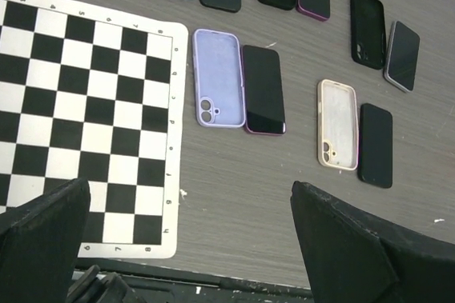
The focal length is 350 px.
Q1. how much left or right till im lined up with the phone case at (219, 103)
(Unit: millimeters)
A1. 40 mm to the right.

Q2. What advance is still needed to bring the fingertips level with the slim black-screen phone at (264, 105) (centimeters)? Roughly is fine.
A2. 31 cm.

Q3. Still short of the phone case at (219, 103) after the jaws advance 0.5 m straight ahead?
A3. No.

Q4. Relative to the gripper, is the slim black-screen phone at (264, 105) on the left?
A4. No.

